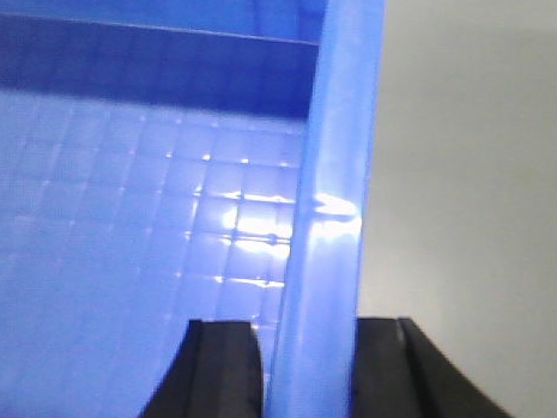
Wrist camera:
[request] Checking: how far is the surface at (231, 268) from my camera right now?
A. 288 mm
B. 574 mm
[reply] A
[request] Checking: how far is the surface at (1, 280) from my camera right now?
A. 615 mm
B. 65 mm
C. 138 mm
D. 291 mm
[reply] D
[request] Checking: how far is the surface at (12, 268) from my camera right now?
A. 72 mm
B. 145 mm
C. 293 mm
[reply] C
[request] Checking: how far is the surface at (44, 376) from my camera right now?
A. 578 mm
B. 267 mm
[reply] B
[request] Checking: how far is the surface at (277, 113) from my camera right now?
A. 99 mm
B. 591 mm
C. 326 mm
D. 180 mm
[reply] C
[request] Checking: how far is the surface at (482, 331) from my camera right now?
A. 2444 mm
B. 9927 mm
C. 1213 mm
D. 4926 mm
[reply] C
